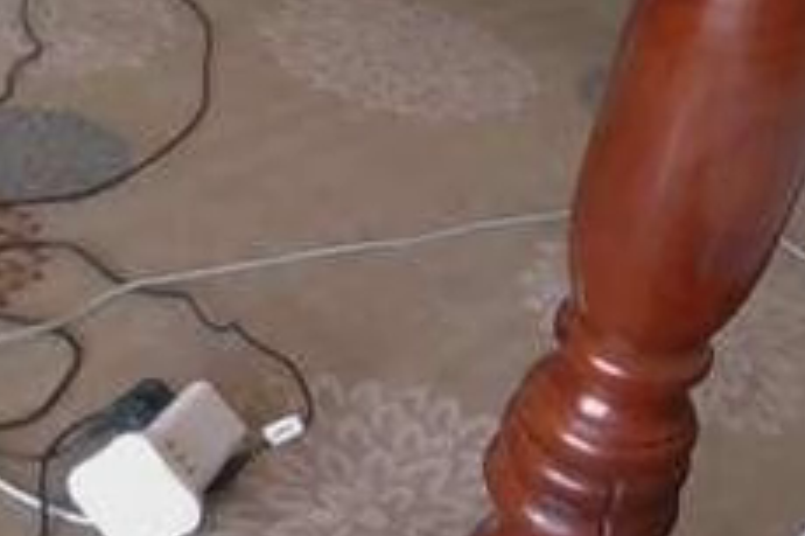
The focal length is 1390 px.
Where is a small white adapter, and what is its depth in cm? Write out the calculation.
Position in the image: (141, 485)
Edge pixels: (134, 431), (202, 521)
Size in the image = √((202 − 134)² + (521 − 431)²) = 113 px
Real size ≈ 9.7 cm
Depth = focal length × real size / size in the image = 1390 × 9.7 / 113 = 119.3 cm
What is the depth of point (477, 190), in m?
1.900
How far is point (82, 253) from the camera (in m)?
1.603
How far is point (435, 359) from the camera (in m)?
1.569
